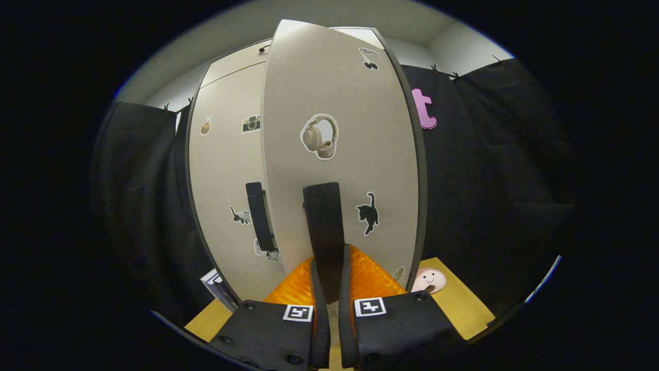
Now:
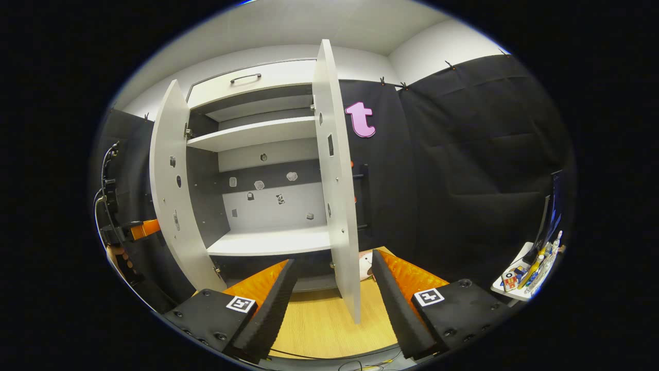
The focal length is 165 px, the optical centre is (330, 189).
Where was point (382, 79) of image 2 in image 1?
[433, 67]
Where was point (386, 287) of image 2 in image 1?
on the gripper
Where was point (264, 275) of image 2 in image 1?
on the gripper
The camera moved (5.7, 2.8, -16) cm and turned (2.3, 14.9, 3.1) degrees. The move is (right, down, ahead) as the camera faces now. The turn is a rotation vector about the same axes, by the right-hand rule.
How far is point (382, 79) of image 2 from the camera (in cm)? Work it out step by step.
In image 1: (433, 67)
Lens distortion: too large to triangulate
Depth by eye ≈ 100.2 cm
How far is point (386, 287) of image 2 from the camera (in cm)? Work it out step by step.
In image 1: it moves with the camera, so can't triangulate
Depth by eye ≈ 9.0 cm
